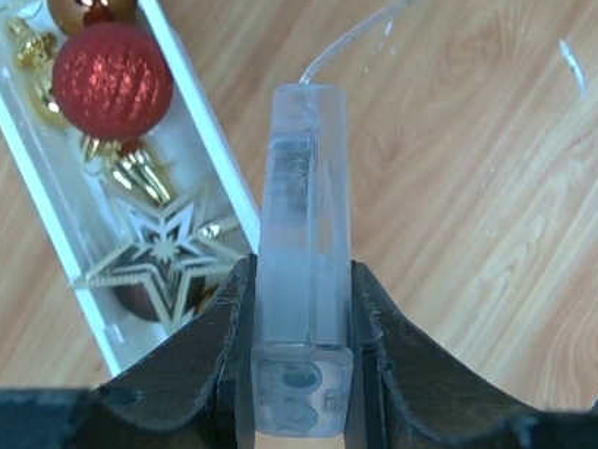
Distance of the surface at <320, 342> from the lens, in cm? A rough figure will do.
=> About 11 cm.
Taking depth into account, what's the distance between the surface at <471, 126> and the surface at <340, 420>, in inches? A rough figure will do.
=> About 11 in.
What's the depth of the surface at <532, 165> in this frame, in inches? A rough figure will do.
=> About 14 in.
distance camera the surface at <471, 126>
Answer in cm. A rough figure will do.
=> About 36 cm.
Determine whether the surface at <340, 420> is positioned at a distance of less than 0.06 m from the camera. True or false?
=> False.
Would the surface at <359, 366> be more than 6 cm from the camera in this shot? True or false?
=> True.
